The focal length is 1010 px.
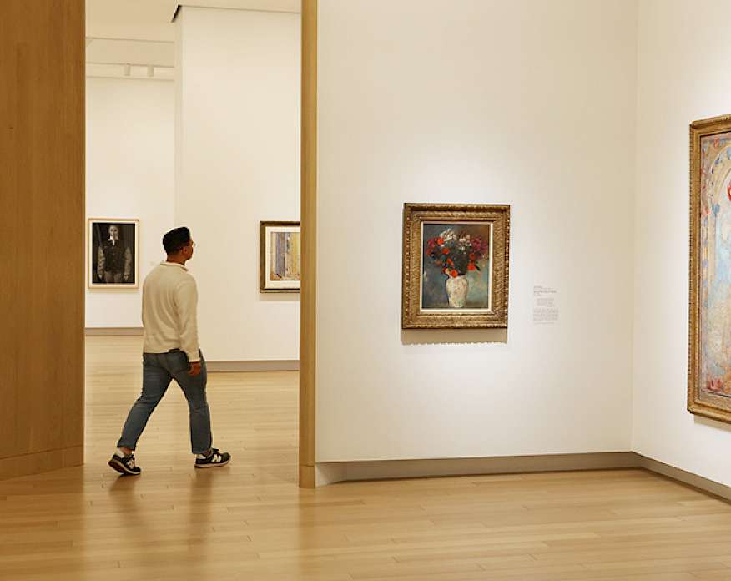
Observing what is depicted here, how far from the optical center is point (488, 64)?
8.39 meters

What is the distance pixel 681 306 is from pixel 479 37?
2.75m

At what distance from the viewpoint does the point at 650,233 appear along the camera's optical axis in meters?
8.54

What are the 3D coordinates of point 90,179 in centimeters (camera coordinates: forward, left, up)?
(2427, 662, 266)

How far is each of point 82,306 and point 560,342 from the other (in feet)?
13.8

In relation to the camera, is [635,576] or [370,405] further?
[370,405]

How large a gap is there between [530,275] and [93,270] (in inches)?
695

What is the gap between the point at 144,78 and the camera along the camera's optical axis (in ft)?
79.1

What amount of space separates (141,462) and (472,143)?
4.07m

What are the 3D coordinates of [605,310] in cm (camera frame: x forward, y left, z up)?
(871, -207, -18)

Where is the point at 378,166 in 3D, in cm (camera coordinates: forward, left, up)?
(816, -10, 100)

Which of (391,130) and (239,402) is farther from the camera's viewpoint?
(239,402)

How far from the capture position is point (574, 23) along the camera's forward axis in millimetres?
8562

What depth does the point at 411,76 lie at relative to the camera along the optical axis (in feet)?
27.0

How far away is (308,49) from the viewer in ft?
26.3

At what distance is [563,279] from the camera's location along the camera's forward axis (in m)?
8.61

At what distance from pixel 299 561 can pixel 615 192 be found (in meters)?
4.43

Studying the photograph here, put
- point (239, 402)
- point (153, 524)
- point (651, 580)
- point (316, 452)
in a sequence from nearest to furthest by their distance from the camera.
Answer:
point (651, 580) < point (153, 524) < point (316, 452) < point (239, 402)

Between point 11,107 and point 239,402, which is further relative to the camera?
point 239,402

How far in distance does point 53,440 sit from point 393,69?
4.26 m

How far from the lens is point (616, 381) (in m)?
8.73

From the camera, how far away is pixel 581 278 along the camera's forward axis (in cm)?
866

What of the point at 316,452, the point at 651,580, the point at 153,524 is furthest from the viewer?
the point at 316,452
